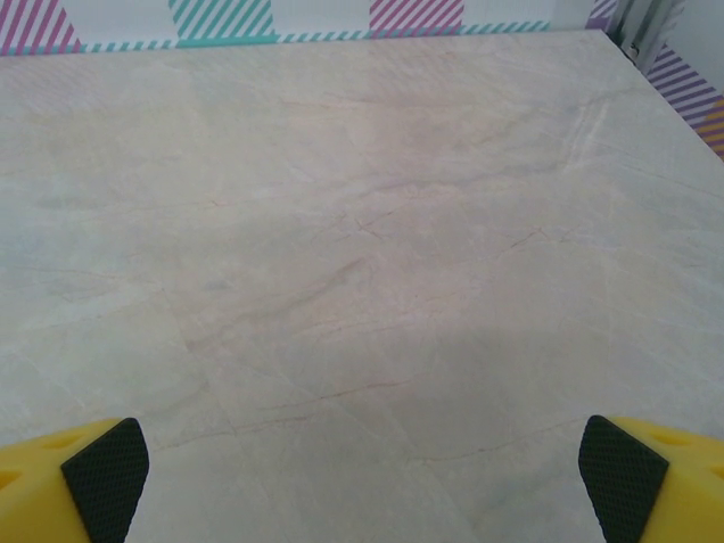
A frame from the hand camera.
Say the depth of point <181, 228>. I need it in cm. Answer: About 24.8 cm from the camera.
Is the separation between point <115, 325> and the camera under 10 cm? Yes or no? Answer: No.
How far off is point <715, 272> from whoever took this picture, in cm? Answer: That's 23.2 cm.
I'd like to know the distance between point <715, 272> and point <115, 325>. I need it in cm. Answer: Just about 30.2 cm.
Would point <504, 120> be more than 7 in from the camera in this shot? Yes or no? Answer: Yes.
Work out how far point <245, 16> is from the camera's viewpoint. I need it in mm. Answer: Roughly 387 mm from the viewpoint.
